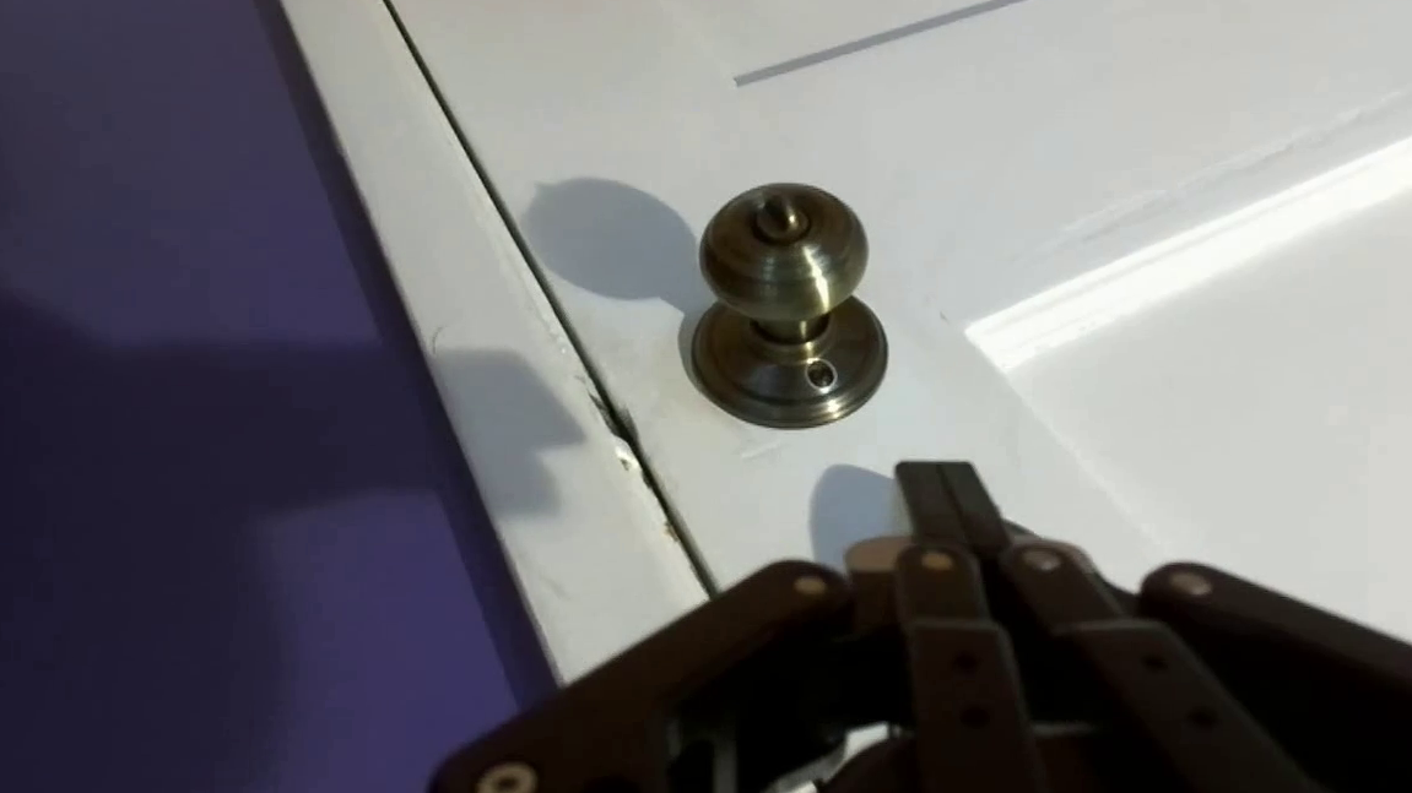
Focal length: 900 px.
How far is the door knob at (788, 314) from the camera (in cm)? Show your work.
Real size ≈ 7.8 cm
Edges: (788, 184), (788, 427)
Apparent size = 427 - 184 = 243 px
Depth = focal length × real size / apparent size = 900 × 7.8 / 243 = 28.9 cm
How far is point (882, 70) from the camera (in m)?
0.435
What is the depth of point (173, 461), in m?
0.296
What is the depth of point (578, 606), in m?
0.246
